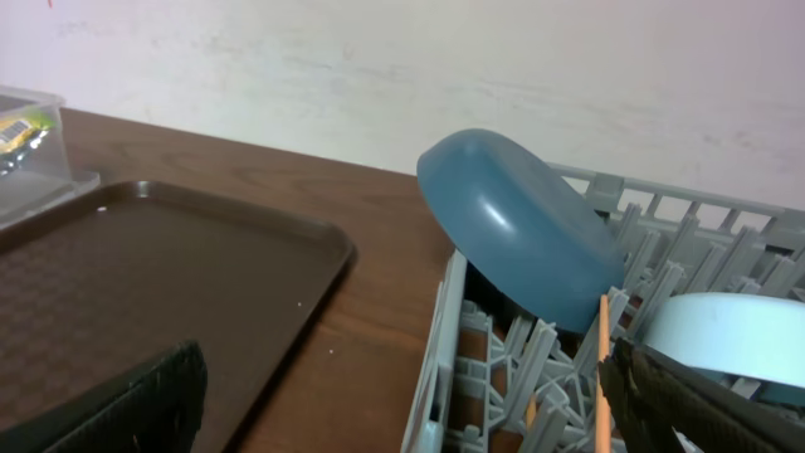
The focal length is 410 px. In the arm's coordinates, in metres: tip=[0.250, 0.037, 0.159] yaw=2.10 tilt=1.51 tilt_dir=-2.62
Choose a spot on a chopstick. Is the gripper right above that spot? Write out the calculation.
Chopstick: at (605, 315)
Going straight down, the gripper lands: below the image
Error right in the image ≈ 0.144 m
Error up in the image ≈ 0.139 m
Image right, in the arm's axes = (cos(yaw), sin(yaw)) = (cos(2.10), sin(2.10)) = (-0.505, 0.863)
Image up, in the arm's axes = (-sin(yaw), cos(yaw)) = (-0.863, -0.505)
Move = error right × image right + error up × image up = 0.144 × (-0.505, 0.863) + 0.139 × (-0.863, -0.505) = (-0.193, 0.054) m
Goal = tip + move = (0.250, 0.037) + (-0.193, 0.054) = (0.057, 0.091) m
Distance to move = √((-0.193)² + 0.054²) = 0.200 m
Lined up (within 0.02 m)? 0.200 ≥ 0.02, so no
